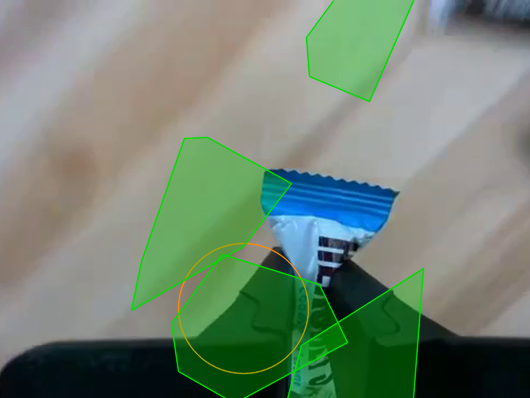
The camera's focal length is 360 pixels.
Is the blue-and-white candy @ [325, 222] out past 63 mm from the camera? Yes.
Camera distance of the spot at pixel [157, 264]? 166 mm.
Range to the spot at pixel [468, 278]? 162 mm.
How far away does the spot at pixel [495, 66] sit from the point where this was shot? 150 mm.
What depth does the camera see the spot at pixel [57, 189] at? 162 mm.
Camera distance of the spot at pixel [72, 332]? 172 mm.
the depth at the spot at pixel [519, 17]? 140 mm.
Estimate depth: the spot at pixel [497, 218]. 158 mm.
